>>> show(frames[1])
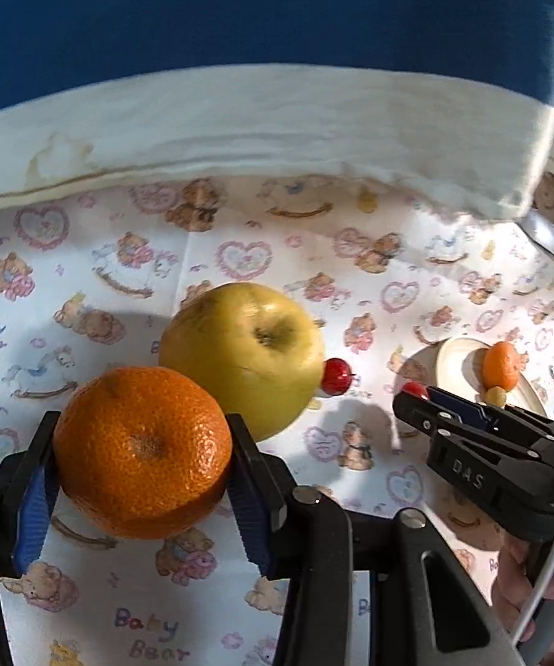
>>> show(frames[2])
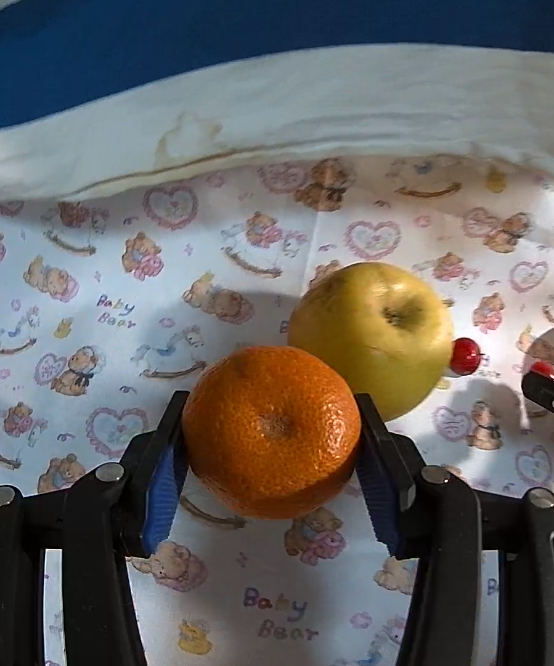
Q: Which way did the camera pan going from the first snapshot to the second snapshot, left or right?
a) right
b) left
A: b
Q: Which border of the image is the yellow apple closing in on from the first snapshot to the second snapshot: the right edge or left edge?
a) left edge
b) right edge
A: b
